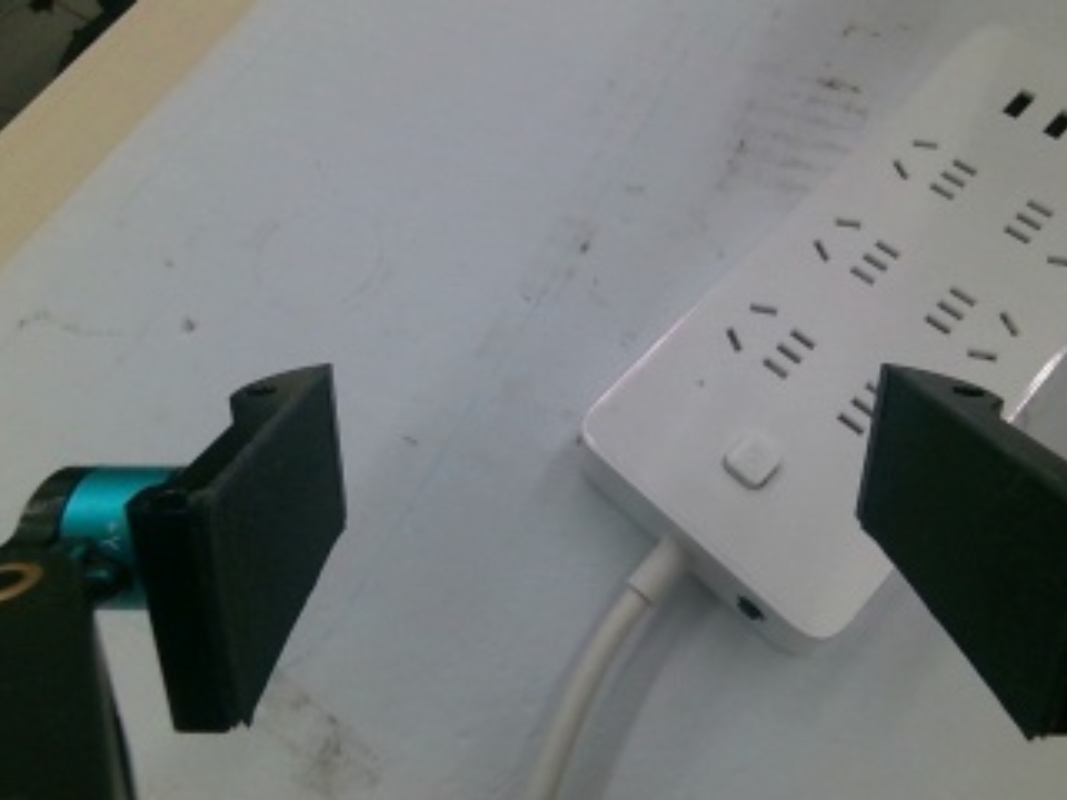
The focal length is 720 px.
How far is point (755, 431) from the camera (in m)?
0.20
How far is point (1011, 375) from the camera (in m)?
0.20
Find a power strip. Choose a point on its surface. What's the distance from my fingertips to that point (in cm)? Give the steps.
Where the fingertips would meet: at (602, 441), depth ≈ 11.2 cm
Power strip: at (945, 261), depth ≈ 21.4 cm
Forward = object depth − fingertip depth = 21.4 − 11.2 = 10.2 cm
Right of the fingertips ≈ 11.2 cm
Down from the fingertips ≈ -4.7 cm
Straight-line distance = √(forward² + right² + down²) = √(10.2² + 11.2² + (-4.7)²) = 15.9 cm
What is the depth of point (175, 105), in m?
0.32
